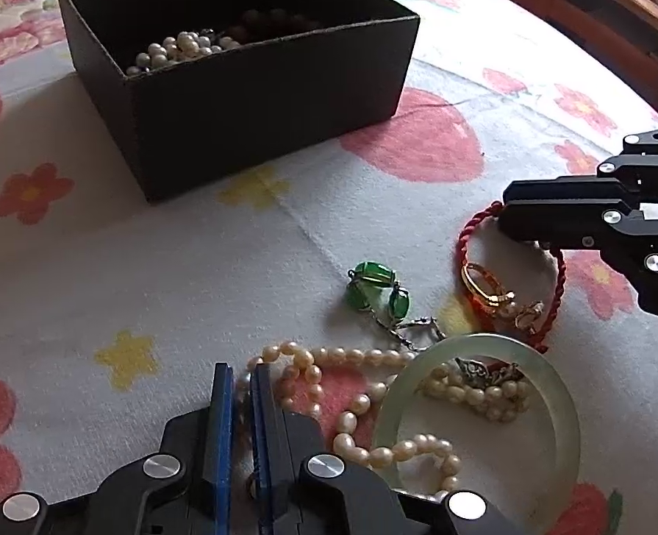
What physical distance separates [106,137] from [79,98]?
0.133 feet

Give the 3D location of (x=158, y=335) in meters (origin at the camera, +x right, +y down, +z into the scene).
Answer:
(-0.052, 0.022, 0.132)

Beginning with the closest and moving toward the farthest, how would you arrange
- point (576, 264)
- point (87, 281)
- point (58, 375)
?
point (58, 375), point (87, 281), point (576, 264)

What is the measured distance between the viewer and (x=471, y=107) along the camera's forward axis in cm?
23.7

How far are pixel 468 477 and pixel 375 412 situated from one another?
3.7cm

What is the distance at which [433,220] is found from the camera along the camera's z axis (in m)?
0.180

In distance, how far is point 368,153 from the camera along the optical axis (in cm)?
19.7

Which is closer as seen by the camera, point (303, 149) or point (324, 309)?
point (324, 309)

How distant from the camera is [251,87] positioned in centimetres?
14.6

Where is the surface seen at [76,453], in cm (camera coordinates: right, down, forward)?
(-7.0, 5.4, 10.6)

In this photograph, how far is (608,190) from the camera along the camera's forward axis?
15.6 centimetres

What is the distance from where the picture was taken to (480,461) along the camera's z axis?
12.7 centimetres

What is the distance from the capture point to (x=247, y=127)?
0.525ft

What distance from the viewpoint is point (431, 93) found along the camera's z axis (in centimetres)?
23.7

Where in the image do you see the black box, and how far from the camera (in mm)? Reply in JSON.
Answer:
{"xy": [243, 74], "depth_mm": 139}

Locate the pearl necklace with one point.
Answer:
[361, 405]

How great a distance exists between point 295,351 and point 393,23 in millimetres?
132

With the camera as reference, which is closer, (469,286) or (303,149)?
(469,286)

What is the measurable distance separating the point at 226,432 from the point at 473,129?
0.197 meters
